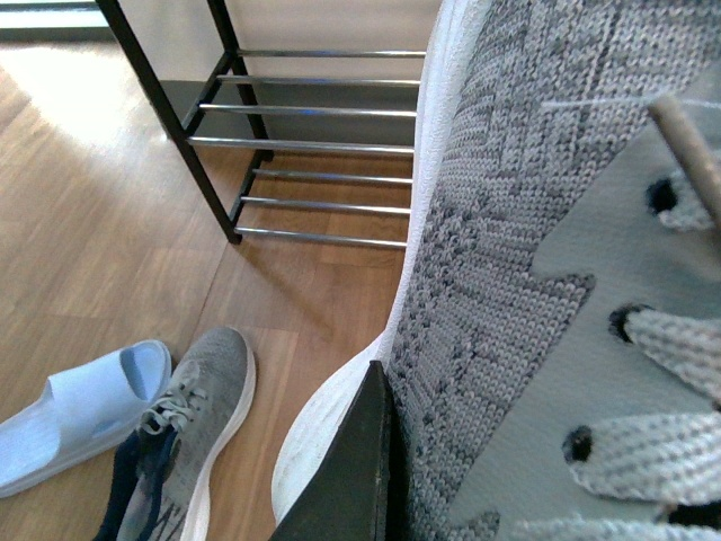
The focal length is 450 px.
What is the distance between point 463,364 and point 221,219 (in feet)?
1.957

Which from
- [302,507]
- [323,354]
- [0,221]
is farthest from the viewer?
[0,221]

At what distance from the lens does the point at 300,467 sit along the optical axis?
10.8 cm

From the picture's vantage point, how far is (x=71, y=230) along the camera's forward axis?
0.706 metres

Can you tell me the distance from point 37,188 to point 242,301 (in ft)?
1.550

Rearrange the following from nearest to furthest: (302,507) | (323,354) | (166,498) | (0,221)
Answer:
1. (302,507)
2. (166,498)
3. (323,354)
4. (0,221)

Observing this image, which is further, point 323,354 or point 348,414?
point 323,354

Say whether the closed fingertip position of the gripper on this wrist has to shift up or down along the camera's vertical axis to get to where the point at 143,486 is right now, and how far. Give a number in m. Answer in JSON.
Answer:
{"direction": "down", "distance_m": 0.170}

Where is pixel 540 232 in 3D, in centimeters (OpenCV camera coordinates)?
(2.5, -0.6, 6.3)

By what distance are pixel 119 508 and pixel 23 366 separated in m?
0.295

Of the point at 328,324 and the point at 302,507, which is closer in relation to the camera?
the point at 302,507

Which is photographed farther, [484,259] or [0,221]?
[0,221]

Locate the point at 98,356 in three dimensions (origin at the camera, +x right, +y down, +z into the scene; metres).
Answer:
(-0.337, 0.104, 0.572)

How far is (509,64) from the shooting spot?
0.076 m

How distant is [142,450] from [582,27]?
473 millimetres

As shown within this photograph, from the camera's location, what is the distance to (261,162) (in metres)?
0.758

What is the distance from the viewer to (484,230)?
7.1cm

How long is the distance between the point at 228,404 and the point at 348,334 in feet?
0.544

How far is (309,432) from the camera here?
0.366 ft

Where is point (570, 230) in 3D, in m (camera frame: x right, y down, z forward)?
(0.029, -0.006, 0.061)

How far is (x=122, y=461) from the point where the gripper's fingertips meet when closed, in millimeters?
423

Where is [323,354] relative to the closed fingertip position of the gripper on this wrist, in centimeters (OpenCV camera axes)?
(-5.3, 7.4, 45.1)

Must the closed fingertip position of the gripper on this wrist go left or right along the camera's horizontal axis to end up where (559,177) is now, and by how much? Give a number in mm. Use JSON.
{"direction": "right", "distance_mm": 20}

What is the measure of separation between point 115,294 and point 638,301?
2.247ft

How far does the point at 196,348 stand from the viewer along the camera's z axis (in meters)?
0.507

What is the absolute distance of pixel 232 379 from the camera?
495 mm

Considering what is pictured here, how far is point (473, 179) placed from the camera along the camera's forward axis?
7.7 centimetres
